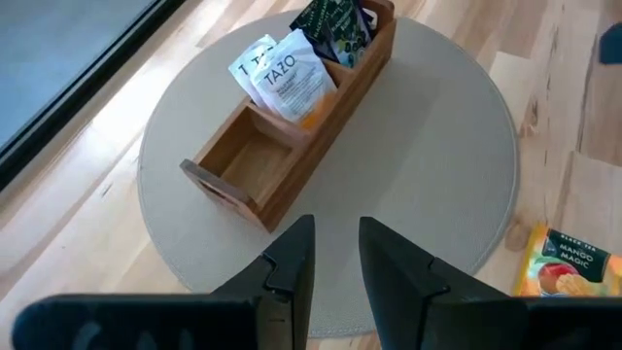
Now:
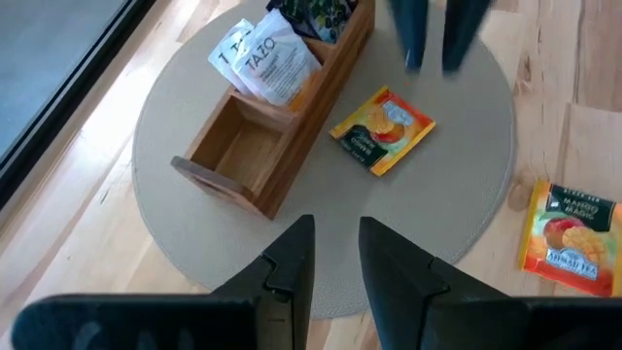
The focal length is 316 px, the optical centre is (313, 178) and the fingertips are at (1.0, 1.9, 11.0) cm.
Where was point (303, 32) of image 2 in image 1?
[323, 54]
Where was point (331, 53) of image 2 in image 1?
[348, 77]
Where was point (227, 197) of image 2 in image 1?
[231, 206]
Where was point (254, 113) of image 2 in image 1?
[267, 126]
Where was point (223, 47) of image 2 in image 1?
[244, 59]
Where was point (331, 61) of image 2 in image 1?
[347, 85]
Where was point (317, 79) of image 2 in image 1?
[331, 100]
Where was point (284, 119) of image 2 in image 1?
[295, 135]
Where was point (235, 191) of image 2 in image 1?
[240, 200]
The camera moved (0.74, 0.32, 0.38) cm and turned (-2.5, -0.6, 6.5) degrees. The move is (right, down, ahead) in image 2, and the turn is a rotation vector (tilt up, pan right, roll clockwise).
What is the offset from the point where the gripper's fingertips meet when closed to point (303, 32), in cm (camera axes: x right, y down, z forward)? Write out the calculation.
Same point in image 1: (323, 54)
Lens distortion: small
With the camera's turn undone = (323, 54) rotated by (2.5, 0.6, -6.5) degrees = (311, 37)
Disparity in x = 311 - 303 = 8 px, too small to triangulate
Estimated depth ≈ 28.9 cm
Right of the camera = (x - centre x) · depth / focal length = (303 - 313) · 28.9 / 316 = -0.9 cm
Down from the camera = (y - centre y) · depth / focal length = (32 - 178) · 28.9 / 316 = -13.4 cm
Offset = (right, down, depth) - fingertips = (-0.9, -13.4, 28.9) - (1.0, 1.9, 11.0) = (-1.9, -15.3, 17.9) cm
Is that point where the fingertips would close? no
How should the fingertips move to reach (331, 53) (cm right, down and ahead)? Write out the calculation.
Same point in image 1: (348, 77)
Lens distortion: small
With the camera's turn undone = (348, 77) rotated by (2.5, 0.6, -6.5) degrees = (339, 58)
Disparity in x = 339 - 331 = 8 px, too small to triangulate
Estimated depth ≈ 28.2 cm
Right of the camera = (x - centre x) · depth / focal length = (331 - 313) · 28.2 / 316 = 1.6 cm
Down from the camera = (y - centre y) · depth / focal length = (53 - 178) · 28.2 / 316 = -11.2 cm
Offset = (right, down, depth) - fingertips = (1.6, -11.2, 28.2) - (1.0, 1.9, 11.0) = (0.6, -13.1, 17.2) cm
Is that point where the fingertips would close? no
